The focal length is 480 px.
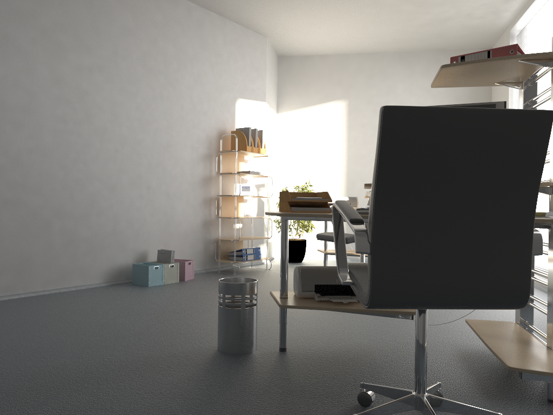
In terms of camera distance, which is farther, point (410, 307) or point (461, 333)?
point (461, 333)

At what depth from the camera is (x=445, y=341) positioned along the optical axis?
9.03 ft

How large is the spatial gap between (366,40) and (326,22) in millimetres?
855

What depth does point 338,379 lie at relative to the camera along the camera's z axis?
6.98 feet

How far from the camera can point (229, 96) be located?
577 centimetres

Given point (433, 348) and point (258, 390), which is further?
point (433, 348)

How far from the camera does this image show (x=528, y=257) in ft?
4.69

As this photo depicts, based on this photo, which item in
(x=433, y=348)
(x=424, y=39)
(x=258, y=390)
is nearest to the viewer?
(x=258, y=390)

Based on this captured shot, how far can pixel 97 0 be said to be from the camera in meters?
4.36

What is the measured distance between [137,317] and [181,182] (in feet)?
7.26

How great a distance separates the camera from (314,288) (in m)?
2.49

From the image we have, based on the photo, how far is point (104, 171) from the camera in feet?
14.6

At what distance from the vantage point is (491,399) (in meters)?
1.92

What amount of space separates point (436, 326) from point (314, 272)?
1112 mm

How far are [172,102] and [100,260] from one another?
1804 mm

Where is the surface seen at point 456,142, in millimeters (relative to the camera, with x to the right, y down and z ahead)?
(505, -181, 1343)

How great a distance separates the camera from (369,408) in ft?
5.98

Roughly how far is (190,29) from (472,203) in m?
4.58

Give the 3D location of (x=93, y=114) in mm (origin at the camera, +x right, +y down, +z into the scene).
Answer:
(-1663, -840, 4344)

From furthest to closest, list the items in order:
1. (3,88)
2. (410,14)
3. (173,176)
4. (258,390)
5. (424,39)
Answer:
1. (424,39)
2. (410,14)
3. (173,176)
4. (3,88)
5. (258,390)

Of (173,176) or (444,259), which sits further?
(173,176)

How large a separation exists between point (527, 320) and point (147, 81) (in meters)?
3.93

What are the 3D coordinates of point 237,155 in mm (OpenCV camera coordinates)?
(-465, -627, 5763)
